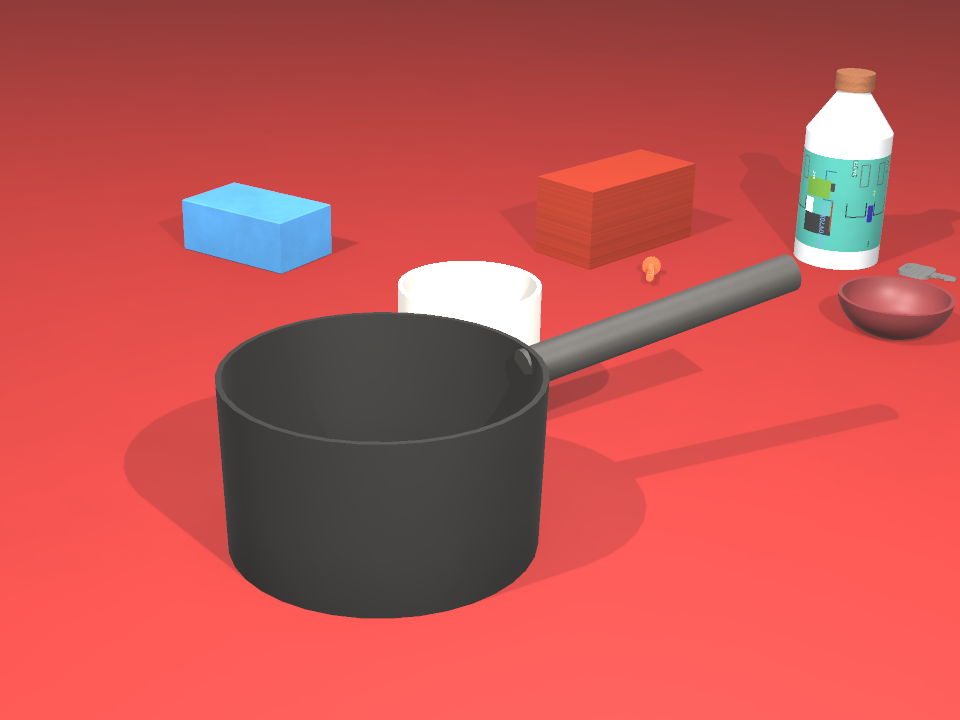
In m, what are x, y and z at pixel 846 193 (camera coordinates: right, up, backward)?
(0.286, 0.130, -1.218)

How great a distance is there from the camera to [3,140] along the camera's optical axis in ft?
5.10

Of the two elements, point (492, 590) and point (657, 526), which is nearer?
point (492, 590)

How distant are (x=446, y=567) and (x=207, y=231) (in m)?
0.56

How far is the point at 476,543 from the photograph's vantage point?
0.76m

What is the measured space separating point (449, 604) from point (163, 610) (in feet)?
0.46

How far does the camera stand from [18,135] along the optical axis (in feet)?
5.17

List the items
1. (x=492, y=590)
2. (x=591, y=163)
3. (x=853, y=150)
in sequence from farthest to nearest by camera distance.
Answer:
(x=591, y=163) → (x=853, y=150) → (x=492, y=590)

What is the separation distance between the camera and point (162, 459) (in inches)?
35.86

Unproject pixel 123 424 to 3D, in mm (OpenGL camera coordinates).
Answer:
(-218, -39, -954)

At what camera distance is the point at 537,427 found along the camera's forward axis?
2.538 ft

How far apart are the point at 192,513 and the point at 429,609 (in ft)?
0.54

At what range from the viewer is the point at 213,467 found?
0.90 m

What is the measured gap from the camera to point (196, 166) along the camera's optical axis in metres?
1.48

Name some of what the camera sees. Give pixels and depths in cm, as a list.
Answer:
- bolt (651, 267): 120.9 cm
- box (257, 227): 120.6 cm

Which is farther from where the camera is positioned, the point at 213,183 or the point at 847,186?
the point at 213,183

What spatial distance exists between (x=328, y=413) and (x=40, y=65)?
115.0 cm

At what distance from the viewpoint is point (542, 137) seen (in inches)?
63.23
